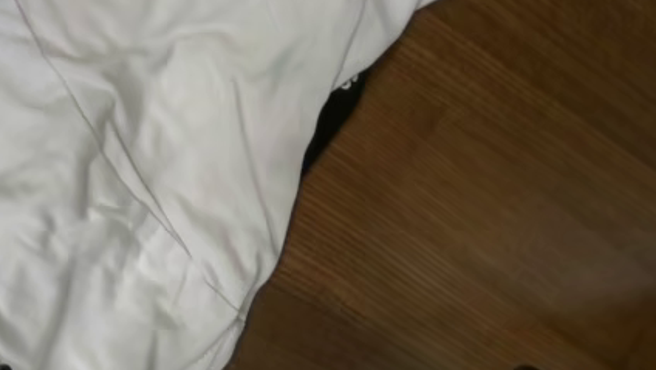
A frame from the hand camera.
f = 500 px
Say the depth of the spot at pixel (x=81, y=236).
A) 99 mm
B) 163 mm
B
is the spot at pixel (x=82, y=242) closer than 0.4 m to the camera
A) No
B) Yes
B
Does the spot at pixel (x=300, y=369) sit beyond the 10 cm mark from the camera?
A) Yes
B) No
A
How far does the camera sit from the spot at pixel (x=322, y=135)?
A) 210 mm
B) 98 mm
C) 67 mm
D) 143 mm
A
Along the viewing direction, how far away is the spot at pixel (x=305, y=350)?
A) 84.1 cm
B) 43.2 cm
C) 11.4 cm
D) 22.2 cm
D
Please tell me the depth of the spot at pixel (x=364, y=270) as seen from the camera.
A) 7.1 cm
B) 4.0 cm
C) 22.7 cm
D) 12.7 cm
C
